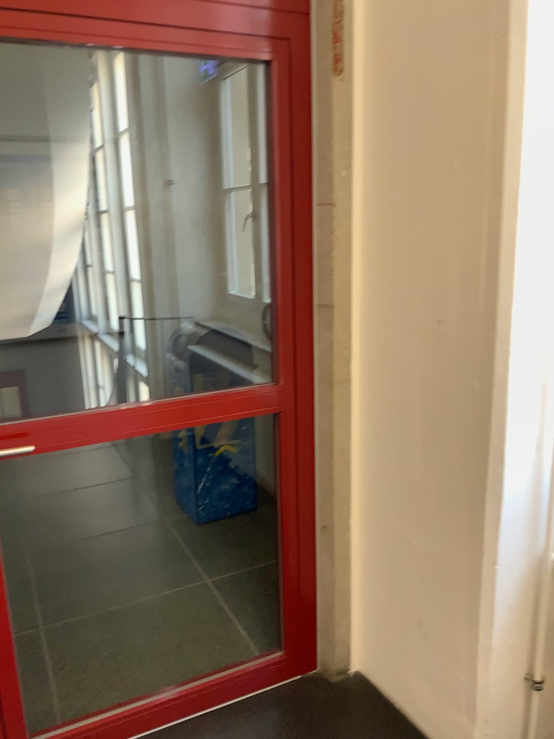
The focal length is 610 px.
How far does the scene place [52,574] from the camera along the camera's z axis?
112 inches

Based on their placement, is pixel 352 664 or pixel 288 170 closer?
pixel 288 170

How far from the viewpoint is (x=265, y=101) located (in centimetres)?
332

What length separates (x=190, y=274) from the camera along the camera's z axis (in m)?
4.35

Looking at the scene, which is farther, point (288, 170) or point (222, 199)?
point (222, 199)

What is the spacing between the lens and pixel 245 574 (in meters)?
2.85

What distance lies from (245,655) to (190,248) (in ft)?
9.15

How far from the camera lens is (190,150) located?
4164 mm

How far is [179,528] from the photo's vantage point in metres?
3.32

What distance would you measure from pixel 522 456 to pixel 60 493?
299cm

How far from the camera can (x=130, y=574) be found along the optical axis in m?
2.87

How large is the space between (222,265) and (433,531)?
112 inches

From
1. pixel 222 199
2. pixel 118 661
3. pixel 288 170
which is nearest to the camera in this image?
pixel 288 170

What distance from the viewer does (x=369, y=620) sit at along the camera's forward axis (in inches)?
84.1

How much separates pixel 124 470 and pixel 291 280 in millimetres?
2616

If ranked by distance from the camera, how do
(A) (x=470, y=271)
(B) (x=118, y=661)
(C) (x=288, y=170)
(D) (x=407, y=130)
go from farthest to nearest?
1. (B) (x=118, y=661)
2. (C) (x=288, y=170)
3. (D) (x=407, y=130)
4. (A) (x=470, y=271)

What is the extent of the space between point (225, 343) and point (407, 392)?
1.61 meters

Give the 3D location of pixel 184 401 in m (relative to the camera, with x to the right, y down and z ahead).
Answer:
(-0.27, 0.12, 1.83)

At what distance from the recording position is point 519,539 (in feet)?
5.32

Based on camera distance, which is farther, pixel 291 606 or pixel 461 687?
pixel 291 606

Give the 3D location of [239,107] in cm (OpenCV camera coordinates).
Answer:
(-22, -152, 368)

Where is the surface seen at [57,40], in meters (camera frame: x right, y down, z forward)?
(-0.53, -0.78, 1.50)

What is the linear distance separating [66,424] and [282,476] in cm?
73
